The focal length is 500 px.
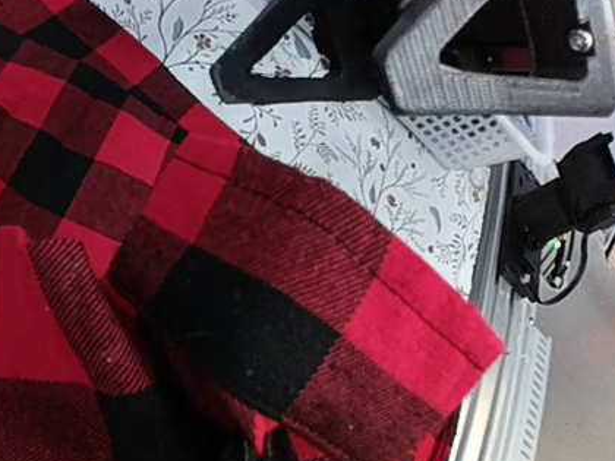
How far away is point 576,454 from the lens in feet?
1.544

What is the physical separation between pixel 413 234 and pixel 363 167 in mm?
73

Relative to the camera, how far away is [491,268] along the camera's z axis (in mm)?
486

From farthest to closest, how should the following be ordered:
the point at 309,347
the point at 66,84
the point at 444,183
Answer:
the point at 444,183 → the point at 66,84 → the point at 309,347

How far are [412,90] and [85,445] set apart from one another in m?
0.103

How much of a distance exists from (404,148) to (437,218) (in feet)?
0.243

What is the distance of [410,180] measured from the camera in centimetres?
45.7

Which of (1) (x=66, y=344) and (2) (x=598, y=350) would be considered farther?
(2) (x=598, y=350)

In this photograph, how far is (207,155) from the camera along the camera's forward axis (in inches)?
3.74

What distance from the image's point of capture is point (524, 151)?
0.406m

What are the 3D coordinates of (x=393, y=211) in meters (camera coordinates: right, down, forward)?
(0.073, -0.016, 0.424)

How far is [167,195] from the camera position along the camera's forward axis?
0.310 feet

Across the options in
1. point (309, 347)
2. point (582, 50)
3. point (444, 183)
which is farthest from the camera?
point (444, 183)

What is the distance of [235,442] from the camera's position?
3.40 inches

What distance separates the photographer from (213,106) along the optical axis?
346 mm

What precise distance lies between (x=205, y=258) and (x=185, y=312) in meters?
0.011

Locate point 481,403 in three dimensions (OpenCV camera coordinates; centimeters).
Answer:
(15.2, 15.0, 40.2)

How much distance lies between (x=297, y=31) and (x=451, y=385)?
410 mm

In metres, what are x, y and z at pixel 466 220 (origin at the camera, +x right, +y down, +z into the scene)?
(0.161, -0.009, 0.491)

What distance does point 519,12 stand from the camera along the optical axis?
123 mm

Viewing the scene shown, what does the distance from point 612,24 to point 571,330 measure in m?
0.537

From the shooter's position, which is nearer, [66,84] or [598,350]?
[66,84]
